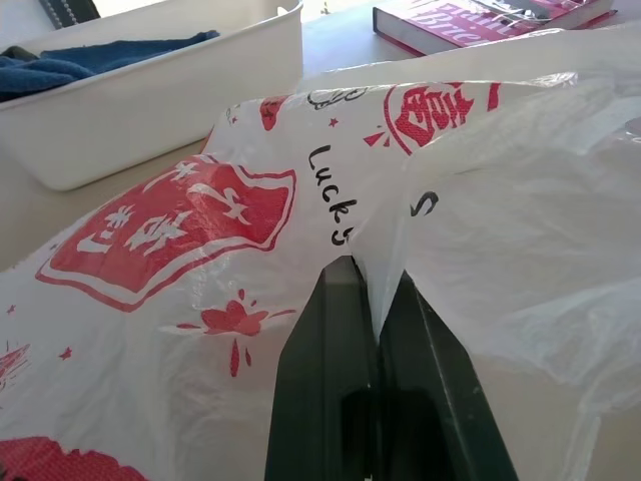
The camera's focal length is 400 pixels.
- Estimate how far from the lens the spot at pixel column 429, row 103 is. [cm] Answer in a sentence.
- The depth of the spot at pixel column 429, row 103 is 10 centimetres.
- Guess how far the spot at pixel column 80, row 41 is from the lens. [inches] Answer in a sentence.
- The spot at pixel column 80, row 41 appears at a camera distance of 14 inches.
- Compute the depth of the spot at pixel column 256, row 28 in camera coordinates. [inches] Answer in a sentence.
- The z-distance from the camera to the spot at pixel column 256, row 28 is 12 inches.
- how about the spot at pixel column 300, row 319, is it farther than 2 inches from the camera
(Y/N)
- Y
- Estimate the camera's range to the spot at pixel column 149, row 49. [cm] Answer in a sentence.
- The spot at pixel column 149, row 49 is at a depth of 36 centimetres.
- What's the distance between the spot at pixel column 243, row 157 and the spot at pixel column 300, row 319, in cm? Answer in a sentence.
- Going straight from the spot at pixel column 243, row 157 to the spot at pixel column 300, row 319 covers 10 centimetres.
